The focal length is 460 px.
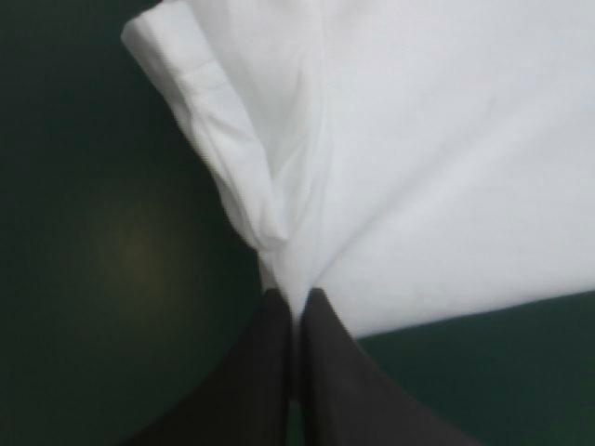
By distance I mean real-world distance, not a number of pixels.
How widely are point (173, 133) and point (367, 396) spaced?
0.175m

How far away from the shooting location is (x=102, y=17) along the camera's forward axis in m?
0.215

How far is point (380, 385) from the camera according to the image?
0.244 ft

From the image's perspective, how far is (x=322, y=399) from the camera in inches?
2.78

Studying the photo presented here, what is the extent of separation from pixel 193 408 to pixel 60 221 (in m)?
0.189

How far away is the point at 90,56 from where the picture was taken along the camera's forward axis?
217mm

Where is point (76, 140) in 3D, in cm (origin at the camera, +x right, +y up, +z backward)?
(-10.4, 2.9, -22.2)

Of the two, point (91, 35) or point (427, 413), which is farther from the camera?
point (91, 35)

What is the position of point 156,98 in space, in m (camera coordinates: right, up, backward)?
(-0.064, 0.048, -0.218)

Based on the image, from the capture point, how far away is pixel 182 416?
0.065 meters

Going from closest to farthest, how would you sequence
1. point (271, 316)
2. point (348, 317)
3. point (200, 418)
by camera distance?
1. point (200, 418)
2. point (271, 316)
3. point (348, 317)

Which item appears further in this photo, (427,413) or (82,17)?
(82,17)

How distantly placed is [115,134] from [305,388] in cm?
16.7

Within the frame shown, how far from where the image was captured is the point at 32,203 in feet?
0.743

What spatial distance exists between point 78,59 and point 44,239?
0.089 m

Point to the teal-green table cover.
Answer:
(101,259)

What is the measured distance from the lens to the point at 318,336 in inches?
3.57

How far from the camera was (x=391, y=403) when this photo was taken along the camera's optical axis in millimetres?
69
